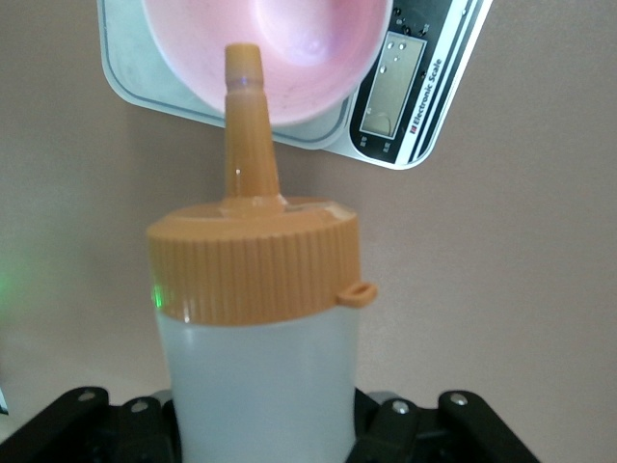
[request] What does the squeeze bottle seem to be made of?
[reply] It seems to be made of plastic.
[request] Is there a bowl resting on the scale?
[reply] Yes, a bowl is sitting on the scale.
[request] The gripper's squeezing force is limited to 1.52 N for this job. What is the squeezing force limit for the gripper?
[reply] 1.52 N
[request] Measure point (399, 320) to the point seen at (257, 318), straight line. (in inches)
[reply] Somewhere around 9.7 in.
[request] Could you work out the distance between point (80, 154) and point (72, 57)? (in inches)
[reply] approx 2.9 in
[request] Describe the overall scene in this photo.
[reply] A squeeze bottle with an orange nozzle cap is held between black gripper fingers above a plain beige surface. Beyond it, a pink bowl sits on an electronic scale with a small display.
